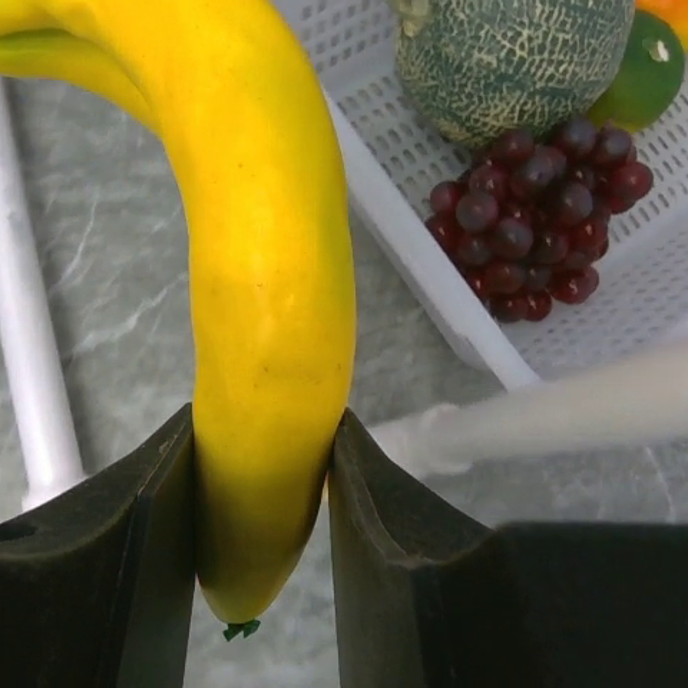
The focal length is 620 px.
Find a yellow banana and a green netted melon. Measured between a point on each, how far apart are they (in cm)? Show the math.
Yellow banana: pixel (201, 65), depth ≈ 11.5 cm
Green netted melon: pixel (509, 63), depth ≈ 28.9 cm
Offset across the image ≈ 14.2 cm
Depth offset = 28.9 - 11.5 = 17.4 cm
Straight-line distance = √(offset across the image² + depth offset²) = √(14.2² + 17.4²) = 22.5 cm
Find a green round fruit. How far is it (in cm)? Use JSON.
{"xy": [639, 93], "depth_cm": 35.6}
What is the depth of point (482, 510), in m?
0.346
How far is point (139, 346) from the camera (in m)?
0.337
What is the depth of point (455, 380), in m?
0.359
